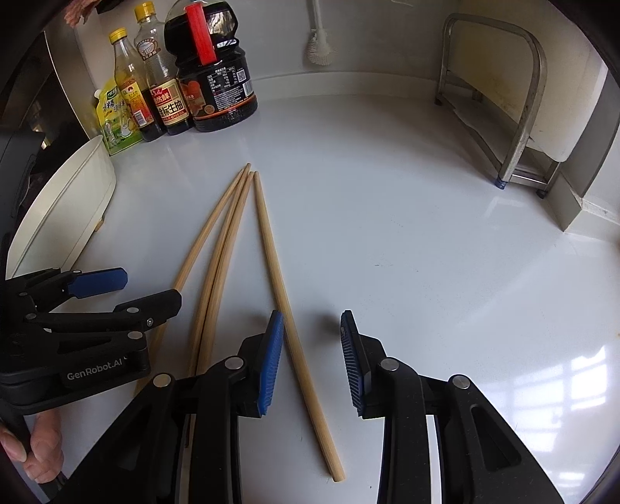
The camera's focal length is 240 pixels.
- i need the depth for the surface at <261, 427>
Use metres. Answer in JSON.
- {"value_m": 0.104}
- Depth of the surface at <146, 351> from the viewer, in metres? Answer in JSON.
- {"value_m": 0.079}
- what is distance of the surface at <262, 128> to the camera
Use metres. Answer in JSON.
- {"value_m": 0.261}
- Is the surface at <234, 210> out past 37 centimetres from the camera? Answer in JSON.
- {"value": false}
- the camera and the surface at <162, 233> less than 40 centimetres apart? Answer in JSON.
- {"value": true}
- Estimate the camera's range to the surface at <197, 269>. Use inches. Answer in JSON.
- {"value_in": 6.3}
